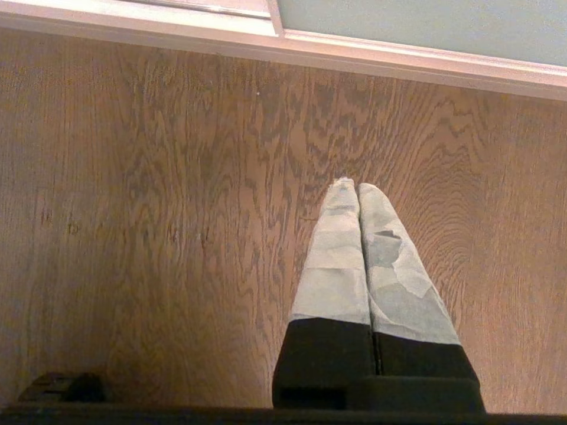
Please report the distance between the lens and the point at (153, 307).
Options: 0.39 metres | 0.57 metres | 0.27 metres
0.57 metres
Camera-to-point at (561, 149) range?
Options: 0.26 metres | 0.13 metres | 1.02 metres | 0.52 metres
0.52 metres
How far back is the point at (92, 98) relative to the point at (174, 19), as seen by the camera?
Options: 0.15 metres | 0.08 metres
0.08 metres
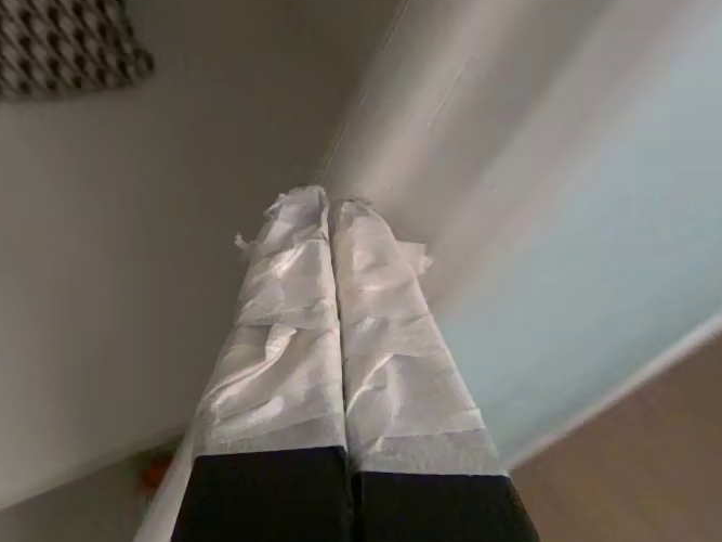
Please report the distance between the lens and the point at (296, 160).
Options: 0.66 metres | 1.33 metres | 0.94 metres | 1.89 metres
0.66 metres
Camera-to-point at (257, 172) range?
Options: 0.35 metres | 0.63 metres
0.63 metres
How far back is the point at (611, 431) relative to the point at (281, 69), as seen by the camera?
Options: 0.59 metres | 1.29 metres | 2.80 metres
0.59 metres
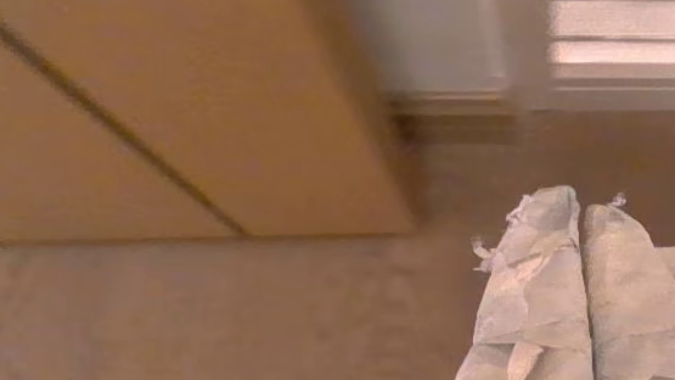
Please report the distance between the lens and the point at (342, 28).
Options: 0.44 metres | 0.93 metres
0.44 metres
Camera-to-point at (391, 43) range?
Options: 1.30 metres | 0.13 metres | 0.61 metres | 0.28 metres
0.61 metres
How far back is the point at (304, 184) relative to the point at (246, 83), as seen by the camera?
Options: 0.14 metres | 0.77 metres | 0.24 metres | 0.43 metres
0.14 metres
